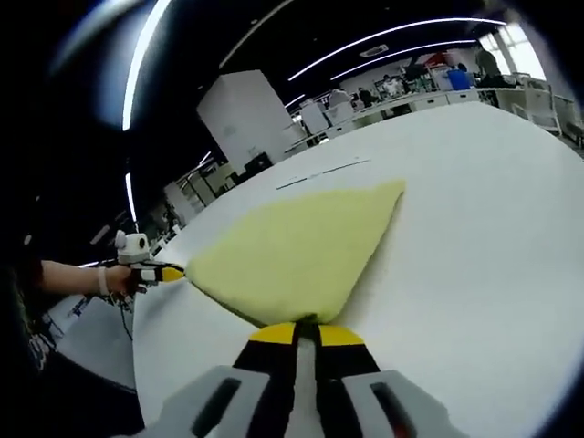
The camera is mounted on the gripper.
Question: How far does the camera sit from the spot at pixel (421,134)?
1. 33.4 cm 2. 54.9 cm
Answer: 1

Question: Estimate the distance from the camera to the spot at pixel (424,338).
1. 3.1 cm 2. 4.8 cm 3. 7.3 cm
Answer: 3

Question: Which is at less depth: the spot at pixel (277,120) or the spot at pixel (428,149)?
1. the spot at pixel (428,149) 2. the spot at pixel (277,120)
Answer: 1

